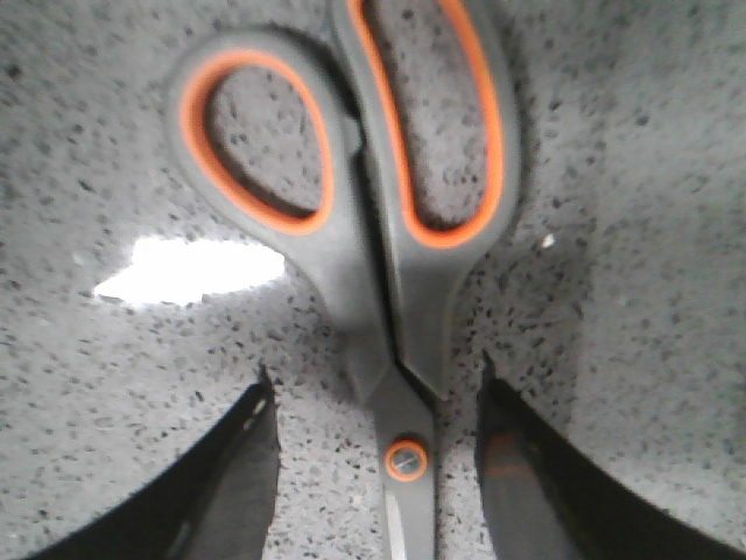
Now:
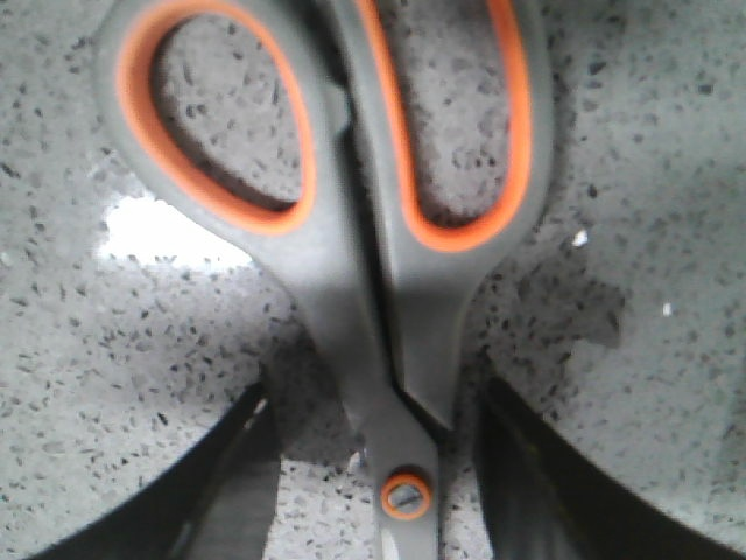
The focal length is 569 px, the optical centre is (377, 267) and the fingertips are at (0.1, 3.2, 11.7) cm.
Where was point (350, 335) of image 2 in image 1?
[359, 320]
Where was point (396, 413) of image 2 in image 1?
[398, 386]
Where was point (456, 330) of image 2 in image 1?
[447, 315]
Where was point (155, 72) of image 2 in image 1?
[208, 109]
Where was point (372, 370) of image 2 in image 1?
[377, 350]
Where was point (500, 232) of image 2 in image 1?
[481, 232]
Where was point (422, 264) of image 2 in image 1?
[419, 258]
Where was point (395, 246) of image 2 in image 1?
[396, 243]
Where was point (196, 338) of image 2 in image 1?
[231, 325]
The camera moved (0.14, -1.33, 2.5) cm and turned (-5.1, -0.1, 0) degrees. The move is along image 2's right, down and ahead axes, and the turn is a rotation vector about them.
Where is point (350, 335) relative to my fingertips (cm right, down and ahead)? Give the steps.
Match in image 1: (359, 320)
Lens distortion: small
Corrected for the turn = (359, 320) rotated by (5.1, 0.1, 0) degrees = (360, 269)
Parallax in y = 269 - 335 = -66 px
Pixels from centre = 269 - 267 = 2 px
Depth = (focal length × move down - pixels from centre × move ahead) / parallax = (569 × (-1.33) - 2 × 2.5) / (-66) = (-756.77 - 5) / (-66) = -761.77 / (-66) = 11.5 cm
Right of the camera = (x - centre x) × depth / focal length = (350 - 377) × 11.5 / 569 = -0.5 cm
Down from the camera = (y - centre y) × depth / focal length = (335 - 267) × 11.5 / 569 = 1.4 cm
Offset = (right, down, depth) - fingertips = (-0.5, 1.4, 11.5) - (0.1, 3.2, 11.7) = (-0.6, -1.8, -0.2) cm
Between the fingers? maybe
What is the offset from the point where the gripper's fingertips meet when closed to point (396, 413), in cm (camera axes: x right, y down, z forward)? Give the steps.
Match in image 1: (398, 386)
Lens distortion: small
Corrected for the turn = (398, 386) rotated by (5.1, 0.1, 0) degrees = (399, 334)
Parallax in y = 334 - 413 = -79 px
Pixels from centre = 334 - 267 = 67 px
Depth = (focal length × move down - pixels from centre × move ahead) / parallax = (569 × (-1.33) - 67 × 2.5) / (-79) = (-756.77 - 167.5) / (-79) = -924.27 / (-79) = 11.7 cm
Right of the camera = (x - centre x) × depth / focal length = (396 - 377) × 11.7 / 569 = 0.4 cm
Down from the camera = (y - centre y) × depth / focal length = (413 - 267) × 11.7 / 569 = 3.0 cm
Offset = (right, down, depth) - fingertips = (0.4, 3.0, 11.7) - (0.1, 3.2, 11.7) = (0.3, -0.2, 0.0) cm
Between the fingers? yes
